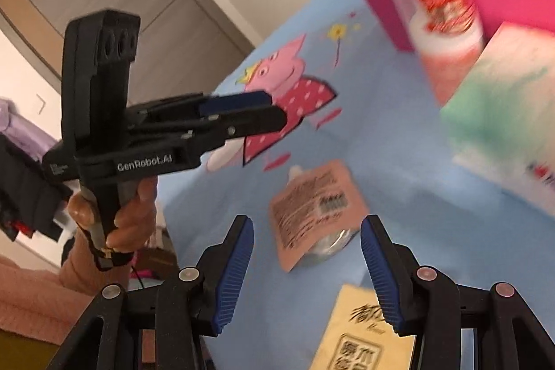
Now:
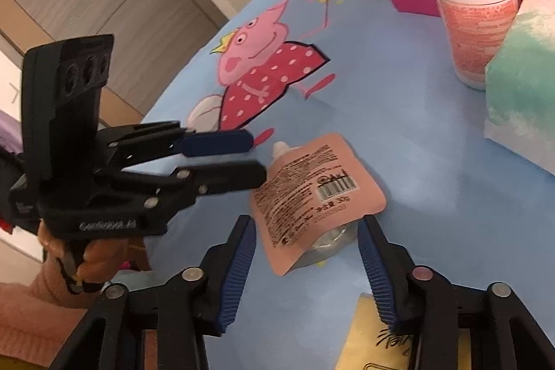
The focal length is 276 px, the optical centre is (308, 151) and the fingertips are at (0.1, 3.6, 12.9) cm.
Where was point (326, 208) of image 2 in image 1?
[323, 221]
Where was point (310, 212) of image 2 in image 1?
[311, 223]
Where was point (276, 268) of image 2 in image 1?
[284, 266]
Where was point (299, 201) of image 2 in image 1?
[304, 215]
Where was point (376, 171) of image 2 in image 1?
[365, 193]
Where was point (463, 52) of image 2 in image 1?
[438, 93]
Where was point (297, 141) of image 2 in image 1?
[308, 166]
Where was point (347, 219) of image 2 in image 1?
[339, 230]
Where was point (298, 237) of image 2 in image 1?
[301, 243]
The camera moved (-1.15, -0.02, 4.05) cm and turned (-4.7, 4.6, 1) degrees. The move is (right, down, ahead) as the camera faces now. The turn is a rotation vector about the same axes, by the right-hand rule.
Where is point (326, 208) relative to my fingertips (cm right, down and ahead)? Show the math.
Match in image 1: (323, 221)
Lens distortion: small
Corrected for the turn = (323, 221) rotated by (4.7, -4.6, -1) degrees = (302, 197)
Parallax in x = 302 - 326 = -24 px
Pixels from centre = 302 - 308 = -6 px
Depth = (focal length * move right - pixels from centre * move ahead) / parallax = (276 * (-1.15) - (-6) * 4.05) / (-24) = (-317.4 - (-24.3)) / (-24) = -293.1 / (-24) = 12.2 cm
Right of the camera = (x - centre x) * depth / focal length = (326 - 308) * 12.2 / 276 = 0.8 cm
Down from the camera = (y - centre y) * depth / focal length = (208 - 151) * 12.2 / 276 = 2.5 cm
Offset = (right, down, depth) - fingertips = (0.8, 2.5, 12.2) - (0.1, 3.6, 12.9) = (0.7, -1.1, -0.7) cm
Would the fingertips close on that exact spot? maybe
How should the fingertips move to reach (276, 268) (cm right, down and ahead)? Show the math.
Match in image 1: (284, 266)
Lens distortion: small
Corrected for the turn = (284, 266) rotated by (4.7, -4.6, -1) degrees = (264, 242)
Parallax in y = 242 - 268 = -26 px
Pixels from centre = 242 - 151 = 91 px
Depth = (focal length * move down - pixels from centre * move ahead) / parallax = (276 * (-0.02) - 91 * 4.05) / (-26) = (-5.52 - 368.55) / (-26) = -374.07 / (-26) = 14.4 cm
Right of the camera: about -1.8 cm
Down from the camera: about 6.6 cm
Offset = (right, down, depth) - fingertips = (-1.8, 6.6, 14.4) - (0.1, 3.6, 12.9) = (-1.9, 3.0, 1.5) cm
Would the fingertips close on that exact spot? no
